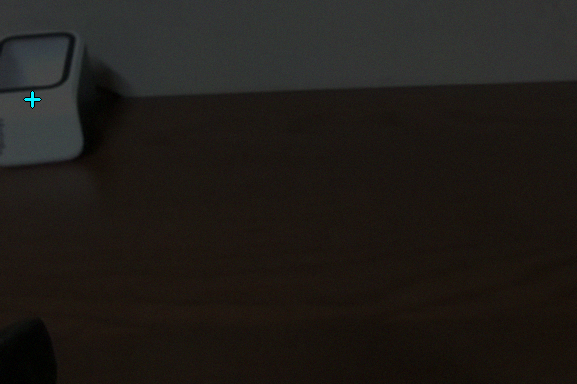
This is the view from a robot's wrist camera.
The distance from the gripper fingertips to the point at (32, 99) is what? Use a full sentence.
The point at (32, 99) lies roughly 44.4 cm from the fingertips.

